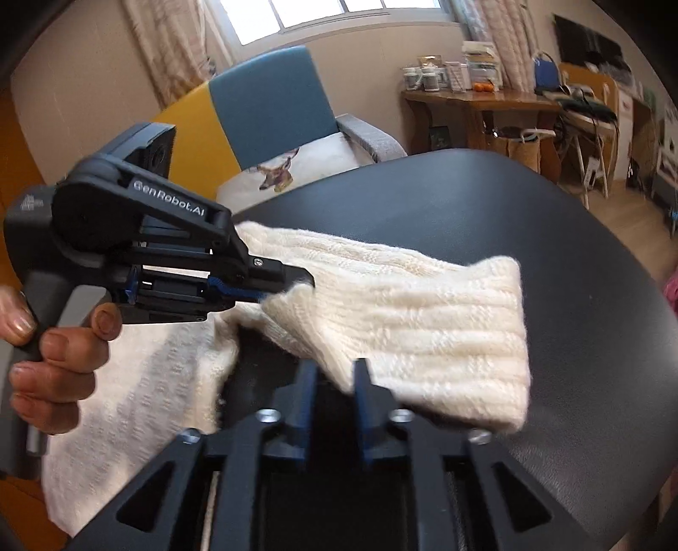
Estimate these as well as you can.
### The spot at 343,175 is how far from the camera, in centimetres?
around 39.1 centimetres

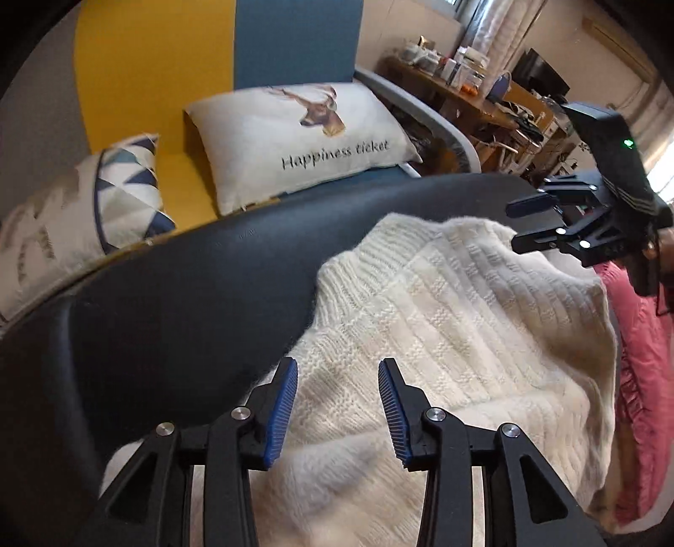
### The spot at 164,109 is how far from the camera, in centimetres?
around 38.6 centimetres

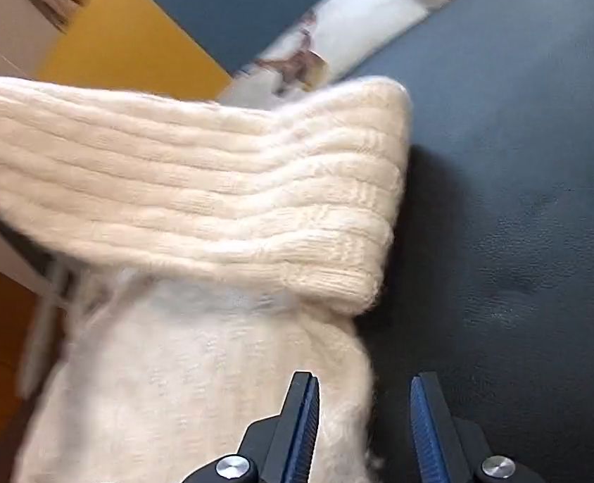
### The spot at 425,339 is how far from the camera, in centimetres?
around 17.2 centimetres

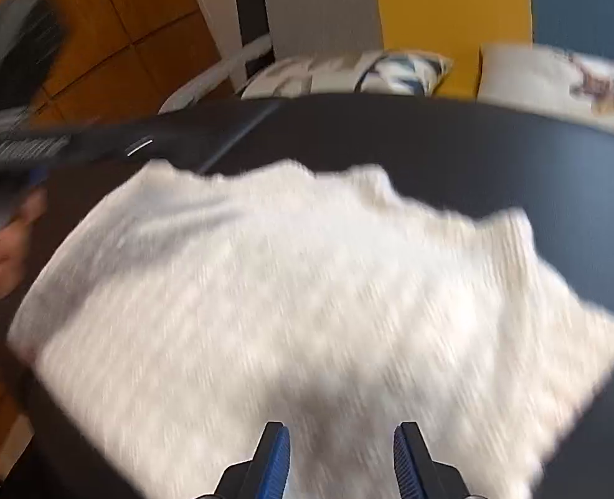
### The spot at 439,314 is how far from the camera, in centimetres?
around 19.3 centimetres

